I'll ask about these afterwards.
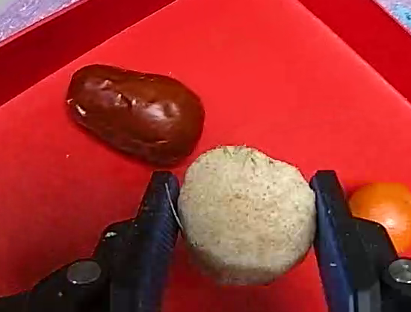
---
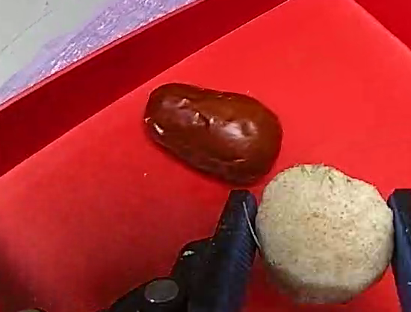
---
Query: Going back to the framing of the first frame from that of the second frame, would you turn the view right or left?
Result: right
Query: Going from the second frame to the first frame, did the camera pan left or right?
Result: right
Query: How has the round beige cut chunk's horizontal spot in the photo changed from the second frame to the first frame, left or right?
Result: left
